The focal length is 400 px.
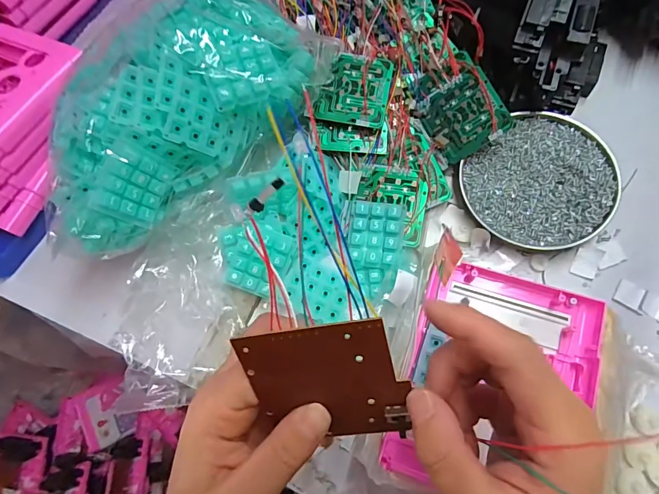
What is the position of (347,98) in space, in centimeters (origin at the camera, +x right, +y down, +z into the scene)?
(1.8, -14.0, 37.0)

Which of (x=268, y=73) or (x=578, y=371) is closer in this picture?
(x=578, y=371)

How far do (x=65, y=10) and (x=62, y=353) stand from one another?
74.2 cm

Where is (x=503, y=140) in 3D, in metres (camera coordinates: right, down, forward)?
(0.167, -0.102, 0.367)

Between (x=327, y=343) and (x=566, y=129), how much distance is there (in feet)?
1.084

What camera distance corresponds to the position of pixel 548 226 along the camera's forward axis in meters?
0.344

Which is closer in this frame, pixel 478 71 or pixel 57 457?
pixel 478 71

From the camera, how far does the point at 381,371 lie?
176 millimetres

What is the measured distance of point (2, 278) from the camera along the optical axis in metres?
0.421

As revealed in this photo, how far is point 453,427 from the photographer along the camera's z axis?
16.3 cm

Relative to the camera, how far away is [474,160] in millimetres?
370

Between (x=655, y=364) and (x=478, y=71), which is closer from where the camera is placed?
(x=655, y=364)

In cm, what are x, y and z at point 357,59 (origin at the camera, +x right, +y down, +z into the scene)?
(2.8, -18.0, 37.8)

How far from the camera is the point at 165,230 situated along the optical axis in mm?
362

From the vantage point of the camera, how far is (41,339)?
2.898 feet

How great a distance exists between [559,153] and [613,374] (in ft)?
0.647

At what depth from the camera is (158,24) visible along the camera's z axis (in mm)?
344

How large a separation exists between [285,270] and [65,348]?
82.5 centimetres

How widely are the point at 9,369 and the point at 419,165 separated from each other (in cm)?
112.6

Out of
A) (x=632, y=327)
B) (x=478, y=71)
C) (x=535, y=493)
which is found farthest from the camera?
(x=478, y=71)

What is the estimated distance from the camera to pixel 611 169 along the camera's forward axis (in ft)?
1.105

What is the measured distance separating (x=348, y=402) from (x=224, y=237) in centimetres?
21.5

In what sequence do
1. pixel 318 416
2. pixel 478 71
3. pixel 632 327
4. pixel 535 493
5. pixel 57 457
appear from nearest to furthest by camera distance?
1. pixel 535 493
2. pixel 318 416
3. pixel 632 327
4. pixel 478 71
5. pixel 57 457
